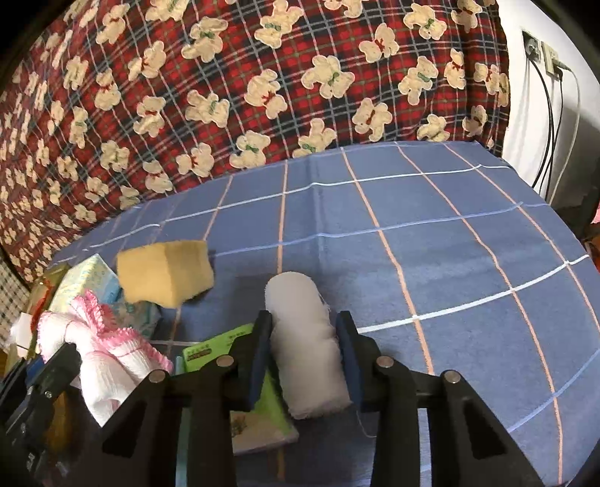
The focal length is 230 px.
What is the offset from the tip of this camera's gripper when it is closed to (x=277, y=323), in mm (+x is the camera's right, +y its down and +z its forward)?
(-14, -3, -16)

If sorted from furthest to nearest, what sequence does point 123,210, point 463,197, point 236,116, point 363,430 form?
point 123,210
point 236,116
point 463,197
point 363,430

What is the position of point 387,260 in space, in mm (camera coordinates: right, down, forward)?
(65, 2, 168)

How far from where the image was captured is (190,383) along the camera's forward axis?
6.9 cm

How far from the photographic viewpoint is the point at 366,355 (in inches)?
3.23

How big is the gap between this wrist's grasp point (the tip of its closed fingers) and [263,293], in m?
0.051

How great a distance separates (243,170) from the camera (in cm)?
36.2

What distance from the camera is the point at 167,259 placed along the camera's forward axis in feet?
0.424

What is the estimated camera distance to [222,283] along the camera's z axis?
186 millimetres

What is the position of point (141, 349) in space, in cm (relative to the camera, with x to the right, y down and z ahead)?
(-7.9, 4.5, 8.6)

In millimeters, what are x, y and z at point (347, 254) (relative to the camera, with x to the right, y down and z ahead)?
(35, -3, 180)

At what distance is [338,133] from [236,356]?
1.130ft

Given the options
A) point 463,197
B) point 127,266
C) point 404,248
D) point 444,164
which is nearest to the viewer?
point 127,266

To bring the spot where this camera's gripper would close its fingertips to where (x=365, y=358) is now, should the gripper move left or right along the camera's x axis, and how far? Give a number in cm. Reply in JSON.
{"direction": "right", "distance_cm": 2.3}

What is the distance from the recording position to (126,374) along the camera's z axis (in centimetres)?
7.2

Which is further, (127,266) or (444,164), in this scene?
(444,164)

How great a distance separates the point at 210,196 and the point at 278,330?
0.268 metres

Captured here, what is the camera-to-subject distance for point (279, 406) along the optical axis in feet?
0.301

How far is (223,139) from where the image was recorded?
31.8 centimetres

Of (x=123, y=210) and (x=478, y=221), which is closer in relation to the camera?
(x=478, y=221)

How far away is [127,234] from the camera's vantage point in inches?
11.97

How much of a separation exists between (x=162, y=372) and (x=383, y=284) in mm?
141

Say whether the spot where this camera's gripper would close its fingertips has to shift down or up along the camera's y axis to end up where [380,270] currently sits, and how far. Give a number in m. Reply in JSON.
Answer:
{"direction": "up", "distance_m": 0.027}

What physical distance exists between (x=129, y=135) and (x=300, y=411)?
437 mm

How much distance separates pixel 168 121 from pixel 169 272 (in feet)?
0.962

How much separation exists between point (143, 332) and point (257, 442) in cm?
12.7
